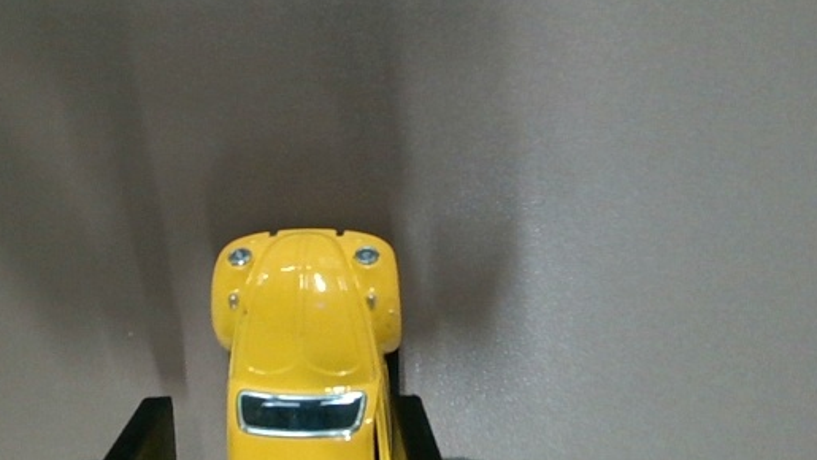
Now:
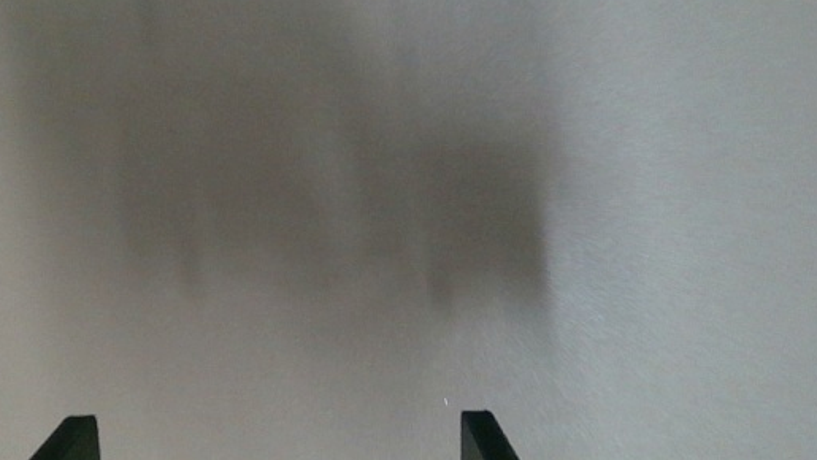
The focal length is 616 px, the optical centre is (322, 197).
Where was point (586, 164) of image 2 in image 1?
out of view
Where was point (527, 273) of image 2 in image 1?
out of view
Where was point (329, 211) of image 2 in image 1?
out of view
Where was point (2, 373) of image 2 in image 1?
out of view
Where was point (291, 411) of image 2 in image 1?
out of view
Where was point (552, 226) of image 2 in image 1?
out of view
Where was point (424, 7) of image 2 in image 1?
out of view
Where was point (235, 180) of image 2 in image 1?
out of view
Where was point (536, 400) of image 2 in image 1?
out of view
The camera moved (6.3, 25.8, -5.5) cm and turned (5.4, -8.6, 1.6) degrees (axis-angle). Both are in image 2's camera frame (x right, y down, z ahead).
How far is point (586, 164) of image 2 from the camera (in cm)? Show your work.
Match in image 1: out of view, so can't triangulate
Depth: about 20.2 cm
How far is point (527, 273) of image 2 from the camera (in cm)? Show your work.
Match in image 1: out of view, so can't triangulate
Depth: about 20.9 cm
